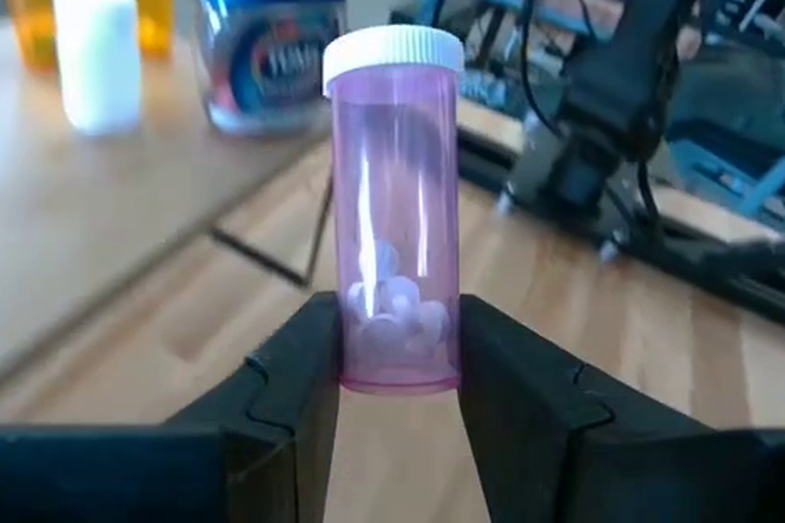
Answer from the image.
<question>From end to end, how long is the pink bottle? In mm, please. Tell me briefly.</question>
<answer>I'd say 69 millimeters.</answer>
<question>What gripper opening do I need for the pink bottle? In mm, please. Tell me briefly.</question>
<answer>The pink bottle: about 24 millimeters.</answer>
